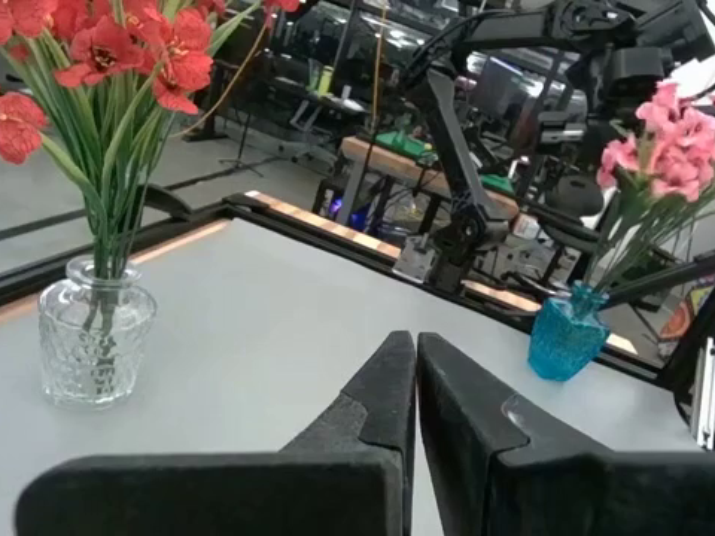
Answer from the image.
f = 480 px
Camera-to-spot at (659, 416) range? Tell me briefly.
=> About 61.5 cm from the camera.
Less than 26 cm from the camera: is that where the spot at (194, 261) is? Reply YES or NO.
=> NO
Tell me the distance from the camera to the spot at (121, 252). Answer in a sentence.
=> That's 31.9 cm.
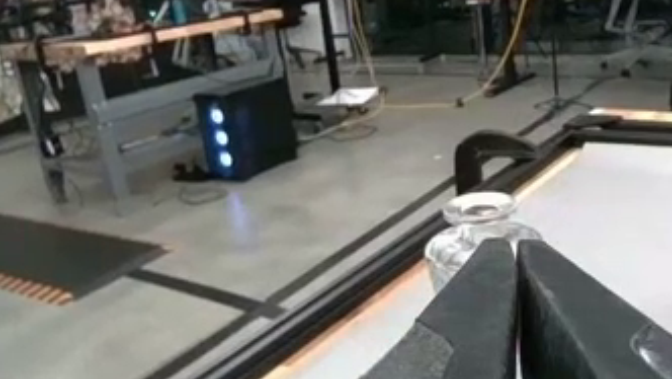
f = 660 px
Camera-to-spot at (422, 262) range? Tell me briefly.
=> About 55.8 cm from the camera.
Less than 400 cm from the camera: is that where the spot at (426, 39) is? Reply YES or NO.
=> NO
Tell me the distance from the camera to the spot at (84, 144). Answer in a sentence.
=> That's 388.0 cm.
